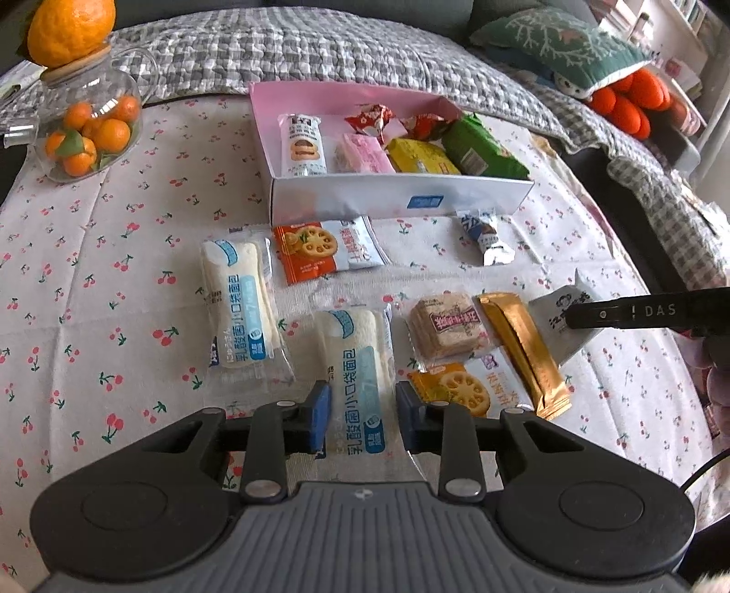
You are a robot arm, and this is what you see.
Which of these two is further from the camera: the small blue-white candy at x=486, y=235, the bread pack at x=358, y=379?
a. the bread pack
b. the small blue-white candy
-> b.
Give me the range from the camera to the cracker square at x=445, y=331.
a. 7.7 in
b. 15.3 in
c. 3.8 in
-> a.
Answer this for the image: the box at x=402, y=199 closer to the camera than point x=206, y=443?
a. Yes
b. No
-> b.
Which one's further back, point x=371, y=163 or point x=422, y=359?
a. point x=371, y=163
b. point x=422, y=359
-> a.
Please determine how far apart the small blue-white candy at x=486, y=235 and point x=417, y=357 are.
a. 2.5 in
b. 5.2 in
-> b.
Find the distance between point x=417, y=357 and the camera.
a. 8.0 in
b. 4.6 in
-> a.
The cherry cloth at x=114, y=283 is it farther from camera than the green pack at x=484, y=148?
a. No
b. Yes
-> a.
